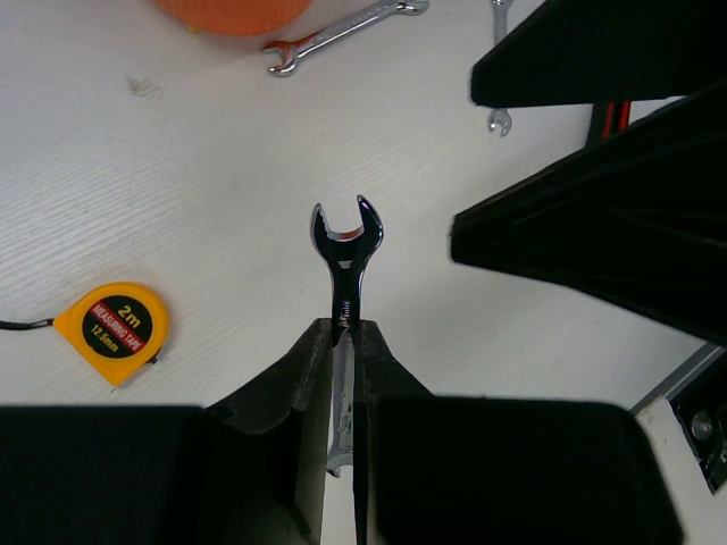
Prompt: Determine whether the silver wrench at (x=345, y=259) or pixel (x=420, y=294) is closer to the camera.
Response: the silver wrench at (x=345, y=259)

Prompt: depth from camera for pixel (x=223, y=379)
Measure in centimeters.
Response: 31.3 cm

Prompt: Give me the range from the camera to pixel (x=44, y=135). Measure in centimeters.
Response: 28.0 cm

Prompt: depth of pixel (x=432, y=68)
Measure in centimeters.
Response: 35.9 cm

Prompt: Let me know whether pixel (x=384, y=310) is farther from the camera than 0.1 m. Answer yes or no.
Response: yes

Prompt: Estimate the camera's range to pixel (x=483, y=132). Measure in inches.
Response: 14.7 in

